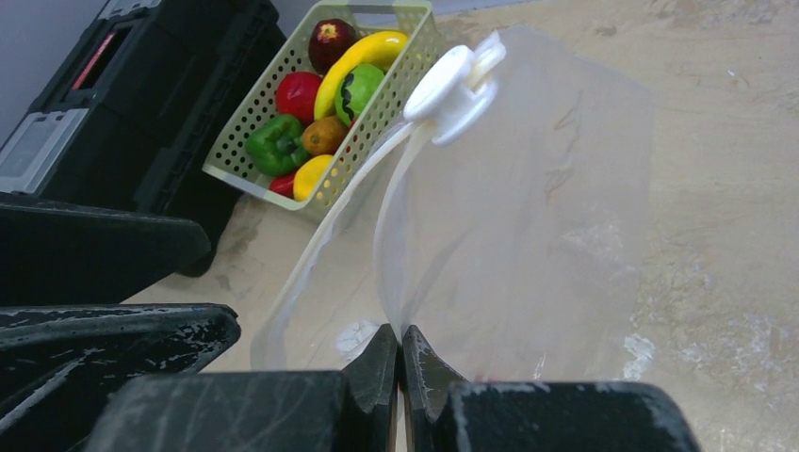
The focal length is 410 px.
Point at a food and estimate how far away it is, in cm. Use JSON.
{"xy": [334, 37], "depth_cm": 53.1}
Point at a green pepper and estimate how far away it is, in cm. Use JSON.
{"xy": [273, 145], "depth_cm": 50.2}
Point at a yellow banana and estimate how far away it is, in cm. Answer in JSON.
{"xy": [375, 51], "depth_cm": 50.8}
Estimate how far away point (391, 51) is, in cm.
50.8
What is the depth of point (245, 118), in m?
0.548
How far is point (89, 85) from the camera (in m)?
0.457
